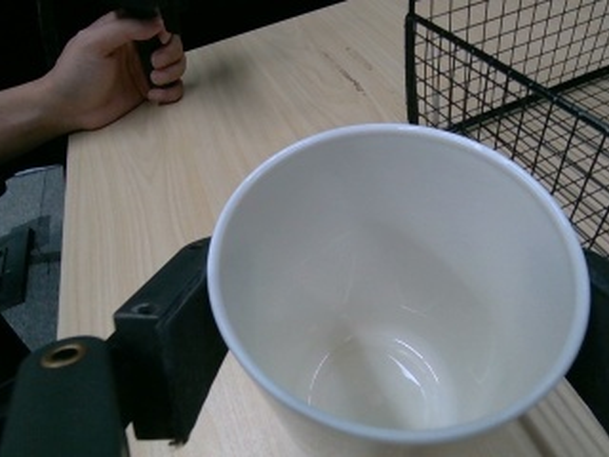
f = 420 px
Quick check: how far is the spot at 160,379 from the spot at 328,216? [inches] 2 in
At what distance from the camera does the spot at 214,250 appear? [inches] 3 in
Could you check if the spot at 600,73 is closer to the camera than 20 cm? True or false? False
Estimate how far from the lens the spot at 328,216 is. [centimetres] 10 cm
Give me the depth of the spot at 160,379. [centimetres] 7 cm
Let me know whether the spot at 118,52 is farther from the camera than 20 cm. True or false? True
